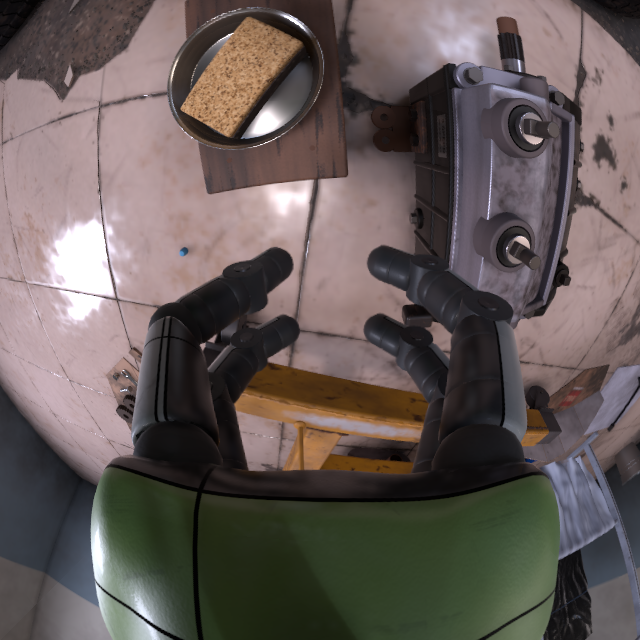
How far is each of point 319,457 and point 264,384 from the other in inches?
8.20

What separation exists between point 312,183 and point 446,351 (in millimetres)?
417

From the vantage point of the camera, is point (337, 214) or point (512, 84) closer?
point (512, 84)

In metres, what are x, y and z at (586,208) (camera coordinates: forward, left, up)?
(0.333, -0.509, 0.213)

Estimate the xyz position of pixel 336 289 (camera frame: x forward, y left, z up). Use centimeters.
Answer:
(47.2, -2.8, 5.1)

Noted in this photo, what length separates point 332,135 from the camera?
24.2cm

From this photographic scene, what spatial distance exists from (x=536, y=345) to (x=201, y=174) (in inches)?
30.03

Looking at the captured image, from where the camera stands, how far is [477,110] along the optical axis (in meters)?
0.153

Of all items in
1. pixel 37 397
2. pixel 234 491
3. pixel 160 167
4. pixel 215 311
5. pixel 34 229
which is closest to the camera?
pixel 234 491

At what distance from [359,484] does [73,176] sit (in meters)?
0.645

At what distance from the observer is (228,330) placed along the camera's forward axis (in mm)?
445

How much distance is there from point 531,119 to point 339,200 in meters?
0.297

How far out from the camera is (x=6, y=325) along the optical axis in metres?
0.590

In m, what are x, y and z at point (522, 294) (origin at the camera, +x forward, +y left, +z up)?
(0.224, -0.197, 0.025)

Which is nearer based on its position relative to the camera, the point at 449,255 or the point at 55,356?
the point at 449,255

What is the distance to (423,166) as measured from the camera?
0.293 metres

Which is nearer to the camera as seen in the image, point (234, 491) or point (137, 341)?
point (234, 491)

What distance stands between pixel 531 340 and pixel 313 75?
0.648 meters

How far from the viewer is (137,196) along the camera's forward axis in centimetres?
37.9

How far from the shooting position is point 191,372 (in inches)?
2.37

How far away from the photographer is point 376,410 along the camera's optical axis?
41.2 centimetres

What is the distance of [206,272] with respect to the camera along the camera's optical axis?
1.516ft

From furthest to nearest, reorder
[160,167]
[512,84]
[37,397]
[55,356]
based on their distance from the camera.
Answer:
[37,397]
[55,356]
[160,167]
[512,84]
